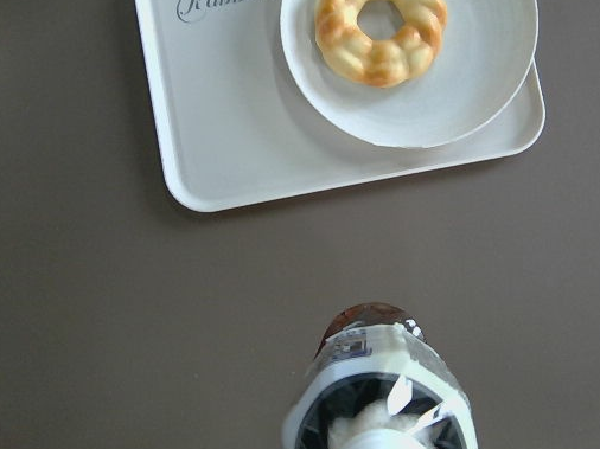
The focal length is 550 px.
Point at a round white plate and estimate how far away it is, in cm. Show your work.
Location: (479, 70)
Edge pixels: (281, 32), (536, 32)
Size in pixels = 536 - 281 = 255 px
Actual size ~ 20.4 cm
Distance from the camera = focal length * actual size / size in pixels = 550 * 20.4 / 255 = 44.0 cm
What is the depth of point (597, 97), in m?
0.444
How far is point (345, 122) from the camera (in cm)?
43.7
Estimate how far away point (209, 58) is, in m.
0.451
